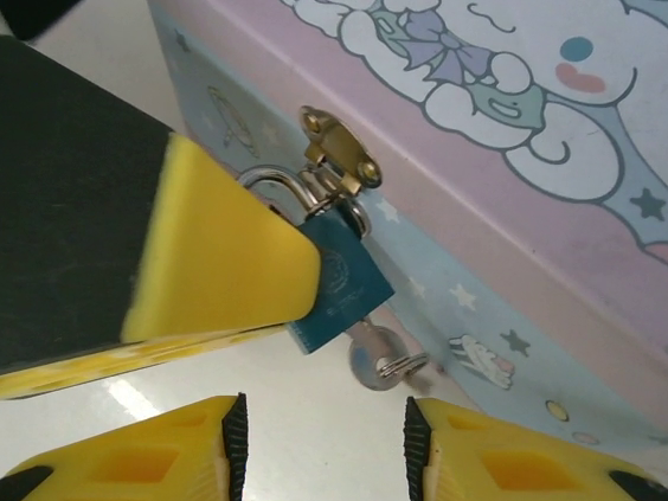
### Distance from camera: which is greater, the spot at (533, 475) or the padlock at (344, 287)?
the padlock at (344, 287)

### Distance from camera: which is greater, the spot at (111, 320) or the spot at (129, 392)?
the spot at (129, 392)

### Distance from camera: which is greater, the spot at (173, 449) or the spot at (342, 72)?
the spot at (342, 72)

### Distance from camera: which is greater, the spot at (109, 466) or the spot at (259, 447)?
the spot at (259, 447)

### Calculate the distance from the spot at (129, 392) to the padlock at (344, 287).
6 inches

